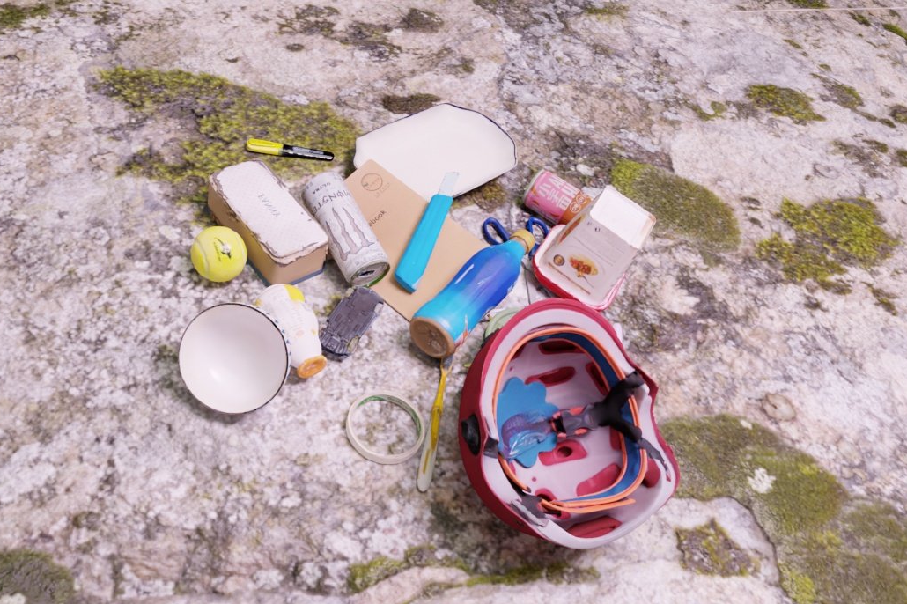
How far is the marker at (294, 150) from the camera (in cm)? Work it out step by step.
Opposite edges: (245, 144), (334, 157)
Physical size across the view ≈ 12.7 cm
Size in pixels = sqrt((334 - 245)^2 + (157 - 144)^2) = 90 px
Focal length ≈ 810 px
Depth = focal length * physical size / size in pixels = 810 * 12.7 / 90 = 114.3 cm
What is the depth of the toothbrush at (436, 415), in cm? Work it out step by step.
Opposite edges: (446, 358), (421, 492)
Physical size across the view ≈ 15.1 cm
Size in pixels = sqrt((446 - 421)^2 + (492 - 358)^2) = 136 px
Depth = focal length * physical size / size in pixels = 810 * 15.1 / 136 = 89.9 cm
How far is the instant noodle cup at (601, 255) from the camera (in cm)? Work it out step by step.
Opposite edges: (625, 195), (559, 296)
Physical size across the view ≈ 15.4 cm
Size in pixels = sqrt((625 - 559)^2 + (296 - 195)^2) = 121 px
Depth = focal length * physical size / size in pixels = 810 * 15.4 / 121 = 103.1 cm
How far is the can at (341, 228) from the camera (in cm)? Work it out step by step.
Opposite edges: (314, 177), (374, 283)
Physical size across the view ≈ 15.2 cm
Size in pixels = sqrt((374 - 314)^2 + (283 - 177)^2) = 122 px
Depth = focal length * physical size / size in pixels = 810 * 15.2 / 122 = 100.9 cm
